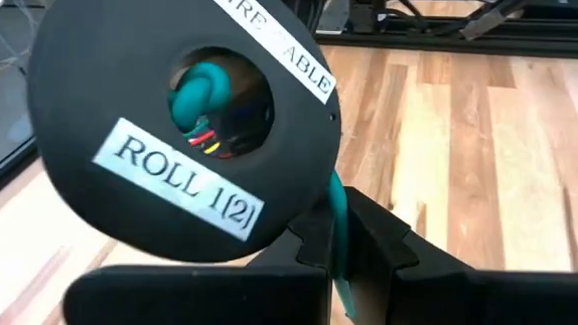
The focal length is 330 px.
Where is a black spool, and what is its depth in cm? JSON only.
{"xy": [132, 16], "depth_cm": 6.4}
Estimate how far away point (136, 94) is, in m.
0.063
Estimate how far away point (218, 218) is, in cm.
7.1
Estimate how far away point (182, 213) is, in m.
0.068
